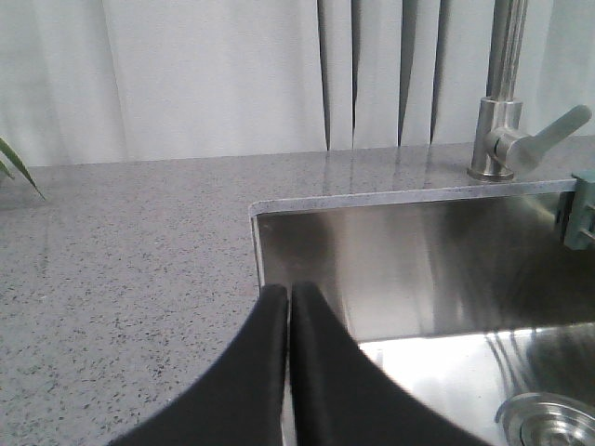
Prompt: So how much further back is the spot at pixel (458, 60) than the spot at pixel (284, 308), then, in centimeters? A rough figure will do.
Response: 53

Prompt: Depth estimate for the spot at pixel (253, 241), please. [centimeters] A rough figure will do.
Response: 42

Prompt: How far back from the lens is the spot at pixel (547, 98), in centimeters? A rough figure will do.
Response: 68

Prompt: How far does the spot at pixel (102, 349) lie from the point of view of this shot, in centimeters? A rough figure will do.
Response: 28

